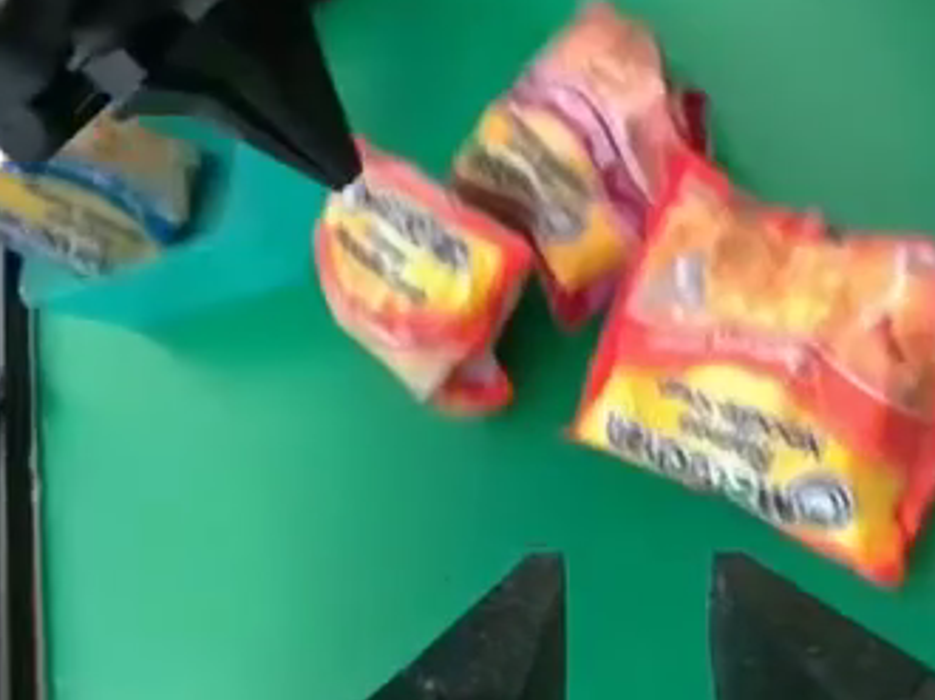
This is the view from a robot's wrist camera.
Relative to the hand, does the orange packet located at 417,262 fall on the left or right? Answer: left
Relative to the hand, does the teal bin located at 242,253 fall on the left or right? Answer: left
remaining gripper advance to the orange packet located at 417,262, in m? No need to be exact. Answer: ~0.29 m
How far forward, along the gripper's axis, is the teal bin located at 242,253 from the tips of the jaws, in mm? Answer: ~392 mm
